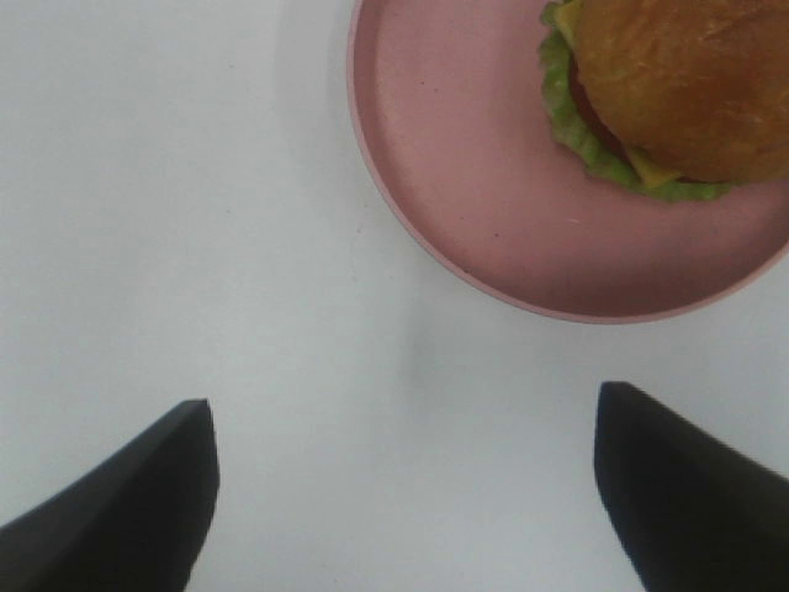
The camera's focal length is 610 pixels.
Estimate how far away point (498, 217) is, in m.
0.270
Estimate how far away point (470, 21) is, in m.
0.275
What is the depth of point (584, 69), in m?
0.214
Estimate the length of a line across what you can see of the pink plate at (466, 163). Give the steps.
True span ~ 18.0 cm
Opposite edges: (353, 25), (713, 299)
Span in pixels = sqrt((713 - 353)**2 + (299 - 25)**2) = 452 px
